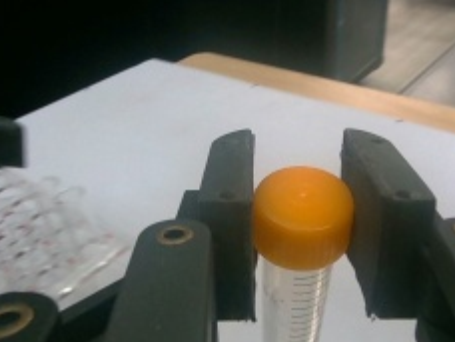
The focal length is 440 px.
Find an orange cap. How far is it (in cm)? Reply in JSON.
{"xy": [304, 197], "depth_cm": 9.0}
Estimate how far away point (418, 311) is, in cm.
8.1
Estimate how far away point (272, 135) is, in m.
0.48
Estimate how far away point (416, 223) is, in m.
0.08
